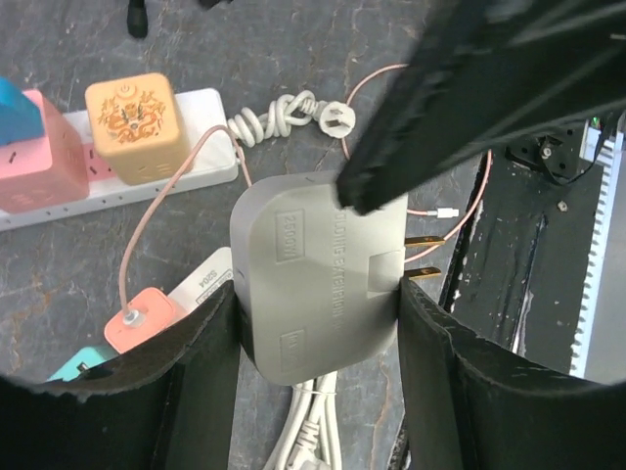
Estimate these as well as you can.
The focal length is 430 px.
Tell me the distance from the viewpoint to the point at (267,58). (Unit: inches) Roughly 16.4 inches.
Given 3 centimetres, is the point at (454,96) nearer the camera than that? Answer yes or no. No.
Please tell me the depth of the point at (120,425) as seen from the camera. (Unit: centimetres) 5.5 centimetres, roughly.
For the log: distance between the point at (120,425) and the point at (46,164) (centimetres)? It comes to 27.2 centimetres.
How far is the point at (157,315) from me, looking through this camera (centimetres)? Somewhere near 26.9 centimetres.
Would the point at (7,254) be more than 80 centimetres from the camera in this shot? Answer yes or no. No.
